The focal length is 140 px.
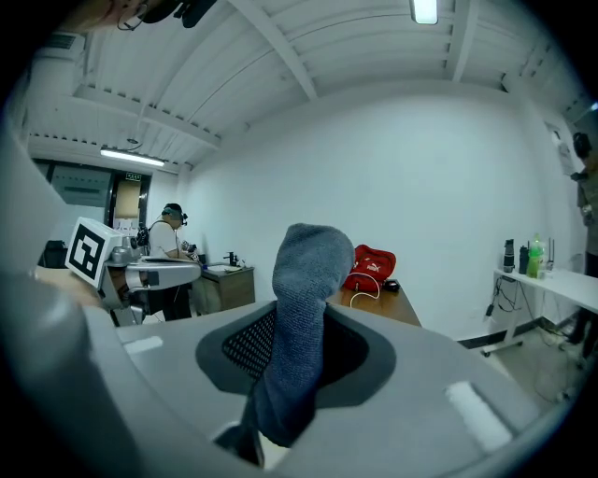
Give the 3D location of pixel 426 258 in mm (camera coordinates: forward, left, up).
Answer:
(875, -991, -187)

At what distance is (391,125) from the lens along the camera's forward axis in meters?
0.975

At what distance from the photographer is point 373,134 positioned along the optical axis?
1058mm

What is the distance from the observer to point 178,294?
122.4cm

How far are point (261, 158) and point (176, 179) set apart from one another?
8.833 ft

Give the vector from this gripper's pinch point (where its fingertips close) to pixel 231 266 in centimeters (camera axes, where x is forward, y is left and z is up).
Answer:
(152.4, 83.8, -34.9)

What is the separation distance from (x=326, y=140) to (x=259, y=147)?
937 millimetres

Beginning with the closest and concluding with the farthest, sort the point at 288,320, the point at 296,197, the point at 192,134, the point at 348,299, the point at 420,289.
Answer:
1. the point at 288,320
2. the point at 348,299
3. the point at 420,289
4. the point at 296,197
5. the point at 192,134

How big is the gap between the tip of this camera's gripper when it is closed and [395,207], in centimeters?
121.1

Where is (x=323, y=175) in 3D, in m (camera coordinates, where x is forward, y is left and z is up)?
(1.275, -0.231, 0.554)

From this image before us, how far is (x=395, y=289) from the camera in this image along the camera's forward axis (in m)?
0.766

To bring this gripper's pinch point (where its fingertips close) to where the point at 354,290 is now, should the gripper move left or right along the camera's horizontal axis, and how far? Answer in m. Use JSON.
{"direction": "right", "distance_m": 0.370}

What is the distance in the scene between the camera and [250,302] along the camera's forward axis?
1.569 m

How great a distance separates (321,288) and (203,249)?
8.886ft

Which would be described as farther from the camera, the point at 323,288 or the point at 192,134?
the point at 192,134

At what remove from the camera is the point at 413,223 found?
3.053 feet

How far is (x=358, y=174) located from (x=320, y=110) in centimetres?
94.3

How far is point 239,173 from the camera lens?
5.974 ft

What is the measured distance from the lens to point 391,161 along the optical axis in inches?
39.45

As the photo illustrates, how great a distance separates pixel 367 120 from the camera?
3.525ft

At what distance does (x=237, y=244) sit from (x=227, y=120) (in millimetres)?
1901

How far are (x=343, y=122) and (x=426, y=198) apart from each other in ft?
3.486

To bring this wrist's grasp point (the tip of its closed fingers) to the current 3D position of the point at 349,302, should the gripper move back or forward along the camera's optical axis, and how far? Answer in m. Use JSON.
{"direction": "forward", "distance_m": 0.609}

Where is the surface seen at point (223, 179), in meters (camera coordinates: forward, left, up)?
(1.994, 1.192, 0.860)

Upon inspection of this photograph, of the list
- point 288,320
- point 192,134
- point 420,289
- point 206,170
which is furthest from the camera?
point 206,170

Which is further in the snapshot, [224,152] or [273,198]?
[224,152]
